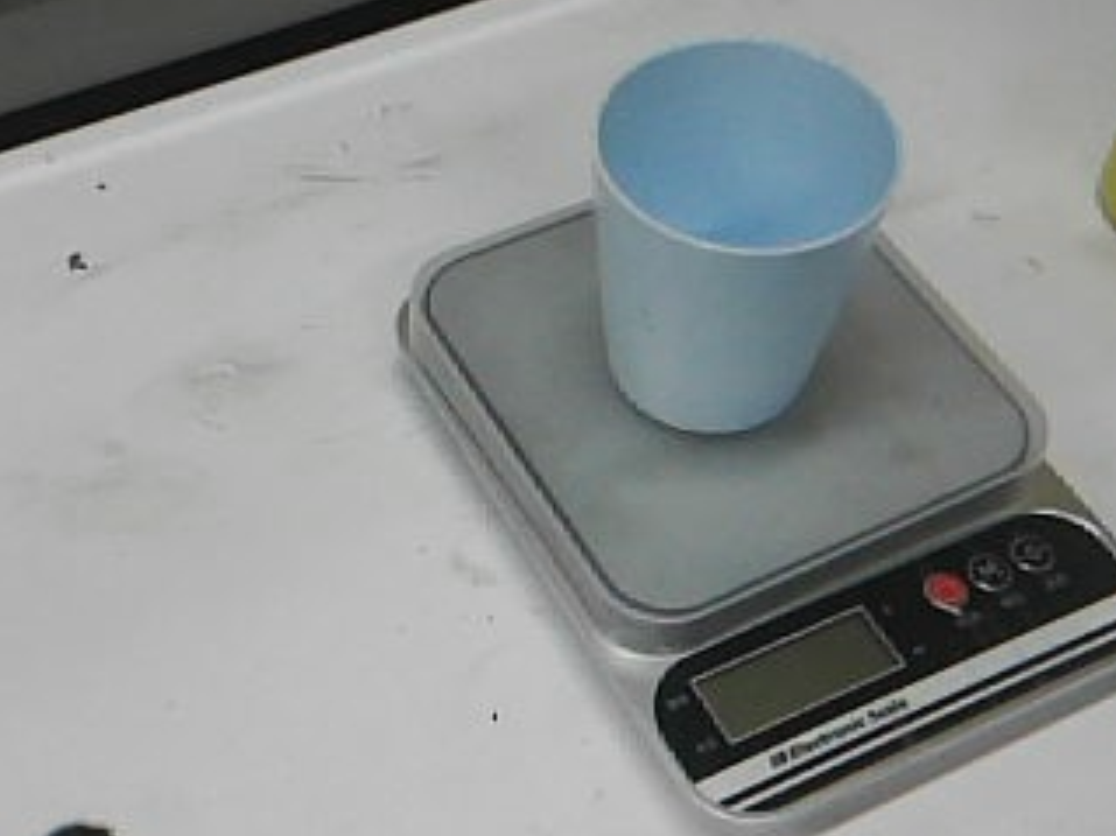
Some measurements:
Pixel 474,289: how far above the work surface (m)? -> Its height is 0.038 m.
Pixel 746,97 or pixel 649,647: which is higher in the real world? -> It's pixel 746,97.
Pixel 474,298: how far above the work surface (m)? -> Its height is 0.038 m.
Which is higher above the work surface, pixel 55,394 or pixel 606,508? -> It's pixel 606,508.
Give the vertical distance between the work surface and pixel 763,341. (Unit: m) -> It's 0.083 m up.
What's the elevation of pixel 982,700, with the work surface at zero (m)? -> It's 0.019 m up.
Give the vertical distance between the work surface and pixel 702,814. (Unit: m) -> It's 0.000 m up.
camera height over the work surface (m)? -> It's 0.398 m up.
